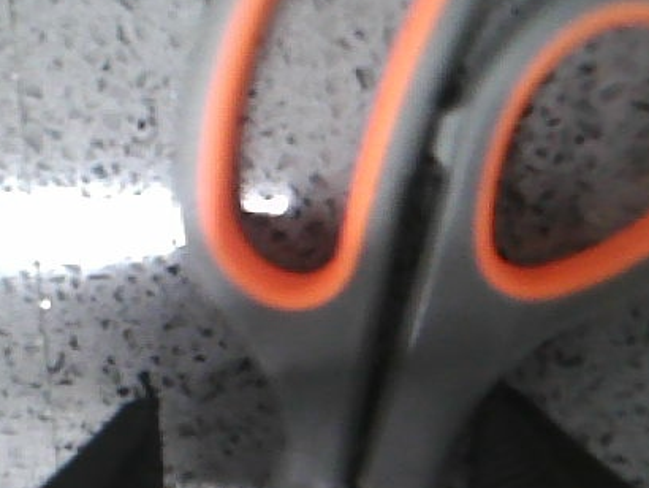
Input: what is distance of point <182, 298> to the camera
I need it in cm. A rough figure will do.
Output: 12 centimeters from the camera.
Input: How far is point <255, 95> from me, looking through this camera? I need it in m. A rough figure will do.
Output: Roughly 0.12 meters.
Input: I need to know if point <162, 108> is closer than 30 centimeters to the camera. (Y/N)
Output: Y
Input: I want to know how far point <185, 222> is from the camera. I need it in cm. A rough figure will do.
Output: The camera is 12 centimeters from point <185, 222>.
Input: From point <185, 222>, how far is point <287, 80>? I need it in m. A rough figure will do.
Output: Somewhere around 0.03 meters.
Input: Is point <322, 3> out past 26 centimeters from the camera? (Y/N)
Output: N
